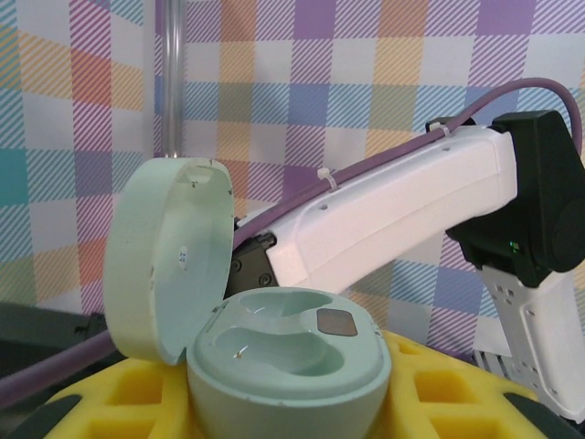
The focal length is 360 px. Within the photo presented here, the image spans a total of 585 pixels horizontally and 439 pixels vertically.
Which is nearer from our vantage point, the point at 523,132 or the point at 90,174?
the point at 523,132

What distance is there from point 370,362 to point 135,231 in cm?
4.6

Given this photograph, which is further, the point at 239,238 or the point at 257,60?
the point at 257,60

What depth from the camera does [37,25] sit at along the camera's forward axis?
0.565 meters

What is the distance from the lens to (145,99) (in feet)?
2.663

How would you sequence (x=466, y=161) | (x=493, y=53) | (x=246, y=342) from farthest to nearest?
(x=493, y=53)
(x=466, y=161)
(x=246, y=342)

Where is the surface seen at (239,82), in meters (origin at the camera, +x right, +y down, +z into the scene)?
(-0.108, -0.316, 0.820)

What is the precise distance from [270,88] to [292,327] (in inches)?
31.19

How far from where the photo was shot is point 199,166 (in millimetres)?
79

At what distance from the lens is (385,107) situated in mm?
724

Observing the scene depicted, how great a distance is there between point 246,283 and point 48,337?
0.316ft

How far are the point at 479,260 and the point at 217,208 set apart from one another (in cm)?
28.4

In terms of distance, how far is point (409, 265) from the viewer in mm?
752

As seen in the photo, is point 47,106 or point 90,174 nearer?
point 47,106

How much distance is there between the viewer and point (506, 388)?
0.064 metres

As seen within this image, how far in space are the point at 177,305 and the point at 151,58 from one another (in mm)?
880

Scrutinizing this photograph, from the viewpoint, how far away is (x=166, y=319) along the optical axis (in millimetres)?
68

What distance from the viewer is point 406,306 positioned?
766 millimetres

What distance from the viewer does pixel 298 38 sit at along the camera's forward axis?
76.1cm

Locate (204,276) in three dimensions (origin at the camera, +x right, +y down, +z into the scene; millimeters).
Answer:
(-21, 14, 91)

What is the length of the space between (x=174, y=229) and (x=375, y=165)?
6.86 inches

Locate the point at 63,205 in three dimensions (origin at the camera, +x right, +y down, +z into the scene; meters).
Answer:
(-0.407, -0.028, 0.648)

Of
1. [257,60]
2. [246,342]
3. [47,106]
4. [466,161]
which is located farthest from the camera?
[257,60]
